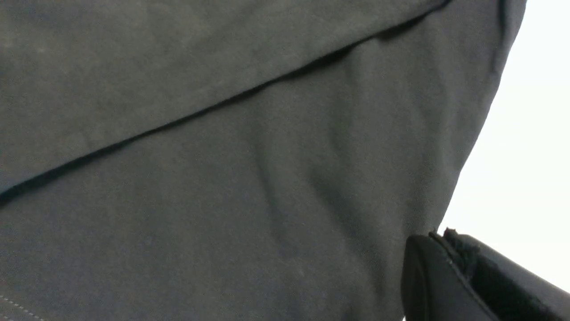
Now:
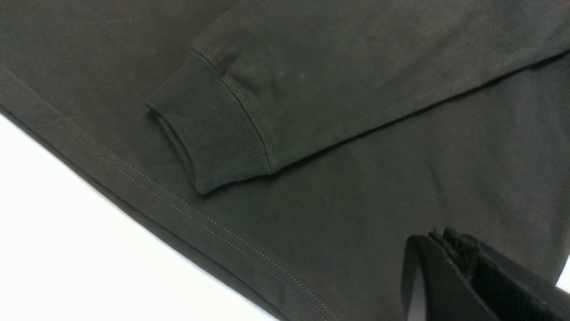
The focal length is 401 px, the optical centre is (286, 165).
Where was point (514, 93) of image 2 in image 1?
[361, 62]
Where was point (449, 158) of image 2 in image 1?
[281, 148]
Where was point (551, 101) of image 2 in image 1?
[406, 73]
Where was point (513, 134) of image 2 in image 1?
[360, 115]
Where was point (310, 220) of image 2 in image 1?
[84, 245]
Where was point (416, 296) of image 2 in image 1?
on the gripper
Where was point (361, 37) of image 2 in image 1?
out of view
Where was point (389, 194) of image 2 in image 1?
[201, 200]
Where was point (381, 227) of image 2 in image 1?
[190, 246]
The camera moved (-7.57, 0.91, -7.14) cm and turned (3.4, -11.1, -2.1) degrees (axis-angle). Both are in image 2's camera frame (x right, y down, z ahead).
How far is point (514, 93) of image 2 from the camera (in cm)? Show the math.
Same point in image 1: (361, 62)
Lens distortion: small
Without the rotation = (361, 62) rotated by (-3.4, 11.1, 2.1) degrees = (447, 86)
Parallax in x = 447 − 514 = -67 px
Pixels from centre = 447 − 286 = 161 px
Depth = (focal length × move right − pixels from centre × move ahead) / parallax = (401 × (-7.57) − 161 × (-7.14)) / (-67) = (-3035.57 − (-1149.54)) / (-67) = -1886.03 / (-67) = 28.1 cm
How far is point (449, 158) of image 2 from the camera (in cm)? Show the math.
Same point in image 1: (281, 148)
Lens distortion: small
Without the rotation = (281, 148) rotated by (-3.4, 11.1, 2.1) degrees = (360, 173)
Parallax in x = 360 − 449 = -89 px
Pixels from centre = 360 − 286 = 74 px
Depth = (focal length × move right − pixels from centre × move ahead) / parallax = (401 × (-7.57) − 74 × (-7.14)) / (-89) = (-3035.57 − (-528.36)) / (-89) = -2507.21 / (-89) = 28.2 cm
